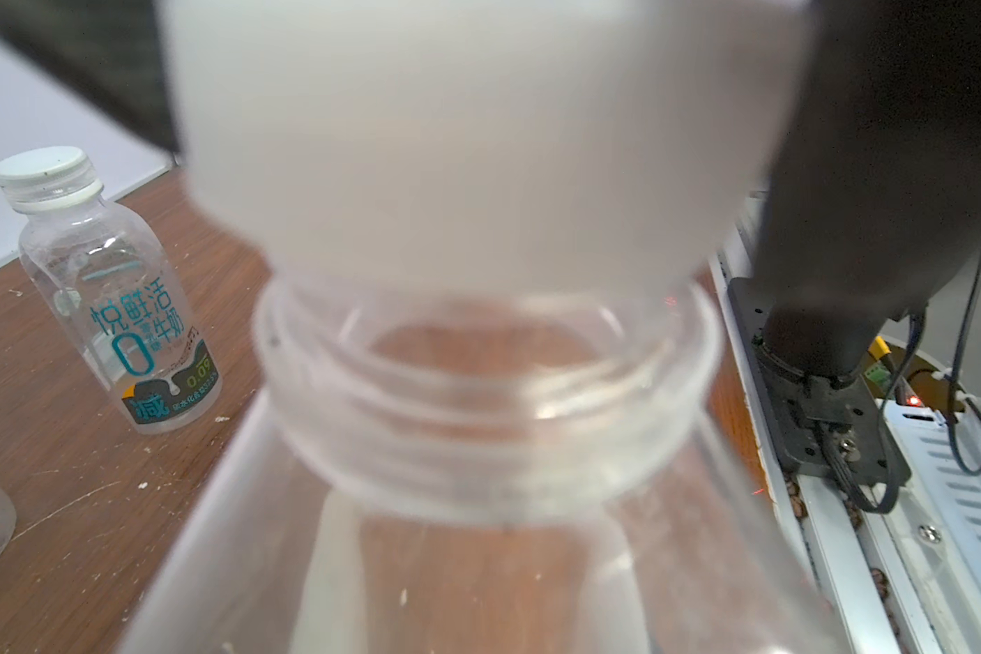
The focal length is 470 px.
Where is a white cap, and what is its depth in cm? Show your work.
Position in the image: (49, 179)
Edge pixels: (41, 147), (55, 209)
Size in the image = sqrt((55 - 41)^2 + (209 - 147)^2) = 64 px
Real size: about 3.3 cm
Depth = focal length * real size / size in the image = 470 * 3.3 / 64 = 24.2 cm
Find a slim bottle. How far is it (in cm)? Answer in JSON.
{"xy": [90, 252], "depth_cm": 24.6}
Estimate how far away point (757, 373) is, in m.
0.33
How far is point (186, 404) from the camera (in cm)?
31.3
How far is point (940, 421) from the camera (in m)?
0.31
